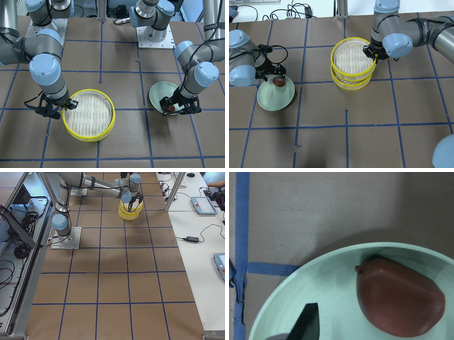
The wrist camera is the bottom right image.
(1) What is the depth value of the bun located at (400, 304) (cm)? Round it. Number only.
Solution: 15
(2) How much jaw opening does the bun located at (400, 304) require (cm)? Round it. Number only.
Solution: 6
